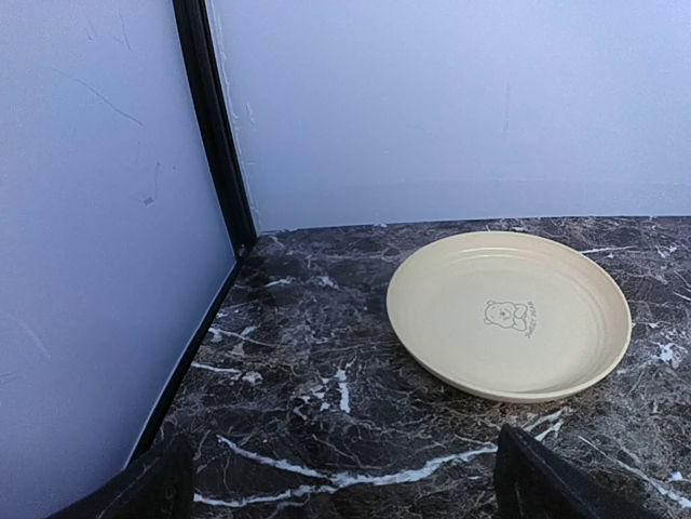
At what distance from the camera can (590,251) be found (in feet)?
1.116

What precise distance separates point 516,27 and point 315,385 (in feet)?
1.401

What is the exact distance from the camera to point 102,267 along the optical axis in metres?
0.261

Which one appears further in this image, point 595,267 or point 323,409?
point 595,267

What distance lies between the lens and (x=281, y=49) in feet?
1.267

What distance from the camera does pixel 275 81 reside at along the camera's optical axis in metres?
0.408

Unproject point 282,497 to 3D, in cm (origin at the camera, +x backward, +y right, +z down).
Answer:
(-18.2, -3.1, 13.6)

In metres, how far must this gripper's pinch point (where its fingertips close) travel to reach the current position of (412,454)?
0.129

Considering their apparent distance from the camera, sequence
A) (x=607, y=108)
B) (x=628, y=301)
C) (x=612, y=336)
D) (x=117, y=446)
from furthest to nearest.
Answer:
(x=607, y=108), (x=628, y=301), (x=117, y=446), (x=612, y=336)

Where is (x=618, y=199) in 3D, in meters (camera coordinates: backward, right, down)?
(-0.411, 0.394, -0.086)

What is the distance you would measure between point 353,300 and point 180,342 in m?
0.184

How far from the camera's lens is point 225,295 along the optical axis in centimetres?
40.3

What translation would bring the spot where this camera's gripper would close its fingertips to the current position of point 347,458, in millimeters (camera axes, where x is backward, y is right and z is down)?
(-109, 4, 64)

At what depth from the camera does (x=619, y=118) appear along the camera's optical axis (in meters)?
0.358

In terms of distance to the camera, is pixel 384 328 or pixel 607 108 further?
pixel 607 108

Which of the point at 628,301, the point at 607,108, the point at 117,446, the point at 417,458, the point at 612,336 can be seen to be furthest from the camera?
the point at 607,108

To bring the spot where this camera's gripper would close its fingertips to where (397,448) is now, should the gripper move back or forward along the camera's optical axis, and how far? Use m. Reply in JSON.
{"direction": "forward", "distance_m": 0.110}

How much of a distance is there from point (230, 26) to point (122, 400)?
1.375ft

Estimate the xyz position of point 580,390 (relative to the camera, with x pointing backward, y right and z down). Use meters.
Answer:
(-0.188, 0.153, 0.081)

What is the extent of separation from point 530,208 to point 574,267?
174 mm

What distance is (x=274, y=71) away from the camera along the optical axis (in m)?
0.402

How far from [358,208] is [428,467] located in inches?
13.73

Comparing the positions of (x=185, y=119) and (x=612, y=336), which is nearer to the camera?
(x=612, y=336)

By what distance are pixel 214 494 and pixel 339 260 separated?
0.264 m

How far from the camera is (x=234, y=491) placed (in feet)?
0.614

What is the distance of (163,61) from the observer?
0.342 metres

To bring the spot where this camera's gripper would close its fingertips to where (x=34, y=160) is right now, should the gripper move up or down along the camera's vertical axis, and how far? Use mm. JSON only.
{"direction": "up", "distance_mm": 123}
